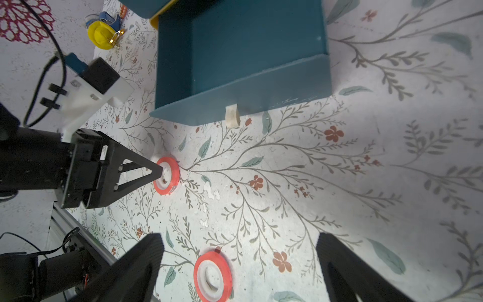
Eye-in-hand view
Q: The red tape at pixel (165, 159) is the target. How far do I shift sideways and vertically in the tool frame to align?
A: 0.123 m to the left and 0.052 m down.
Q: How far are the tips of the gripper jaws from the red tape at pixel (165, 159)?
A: About 0.220 m.
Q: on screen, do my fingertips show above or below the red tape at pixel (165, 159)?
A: Below.
